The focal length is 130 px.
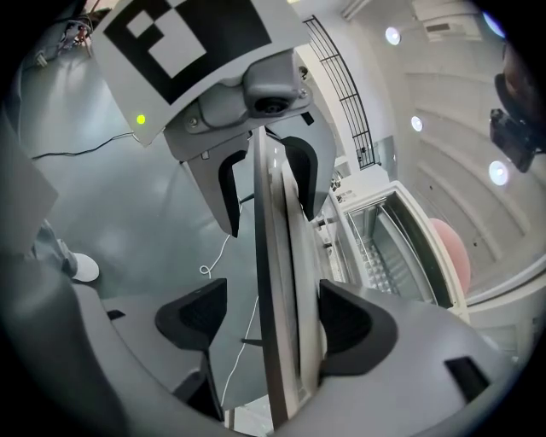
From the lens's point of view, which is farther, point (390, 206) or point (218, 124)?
point (390, 206)

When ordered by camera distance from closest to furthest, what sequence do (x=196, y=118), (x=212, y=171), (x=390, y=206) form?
(x=196, y=118)
(x=212, y=171)
(x=390, y=206)

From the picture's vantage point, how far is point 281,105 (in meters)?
0.083

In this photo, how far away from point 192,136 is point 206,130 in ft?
0.049

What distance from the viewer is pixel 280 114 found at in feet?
0.306

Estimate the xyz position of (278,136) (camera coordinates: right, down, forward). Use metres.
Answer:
(0.006, -0.072, 0.104)

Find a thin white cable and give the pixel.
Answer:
(222, 253)

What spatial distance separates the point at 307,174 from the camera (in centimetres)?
12.5

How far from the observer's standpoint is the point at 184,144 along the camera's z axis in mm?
92

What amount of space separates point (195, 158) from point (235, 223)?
7.8cm

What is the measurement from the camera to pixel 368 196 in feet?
1.017

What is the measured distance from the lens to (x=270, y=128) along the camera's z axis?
3.93 inches

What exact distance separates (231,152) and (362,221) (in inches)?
17.17

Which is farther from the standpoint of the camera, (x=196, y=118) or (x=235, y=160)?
(x=235, y=160)

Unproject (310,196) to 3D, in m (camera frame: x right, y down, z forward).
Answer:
(0.041, -0.022, 0.134)

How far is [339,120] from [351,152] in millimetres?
1320

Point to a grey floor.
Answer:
(128, 197)

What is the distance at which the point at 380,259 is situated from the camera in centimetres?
39.5

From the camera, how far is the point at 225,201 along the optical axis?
0.125 meters
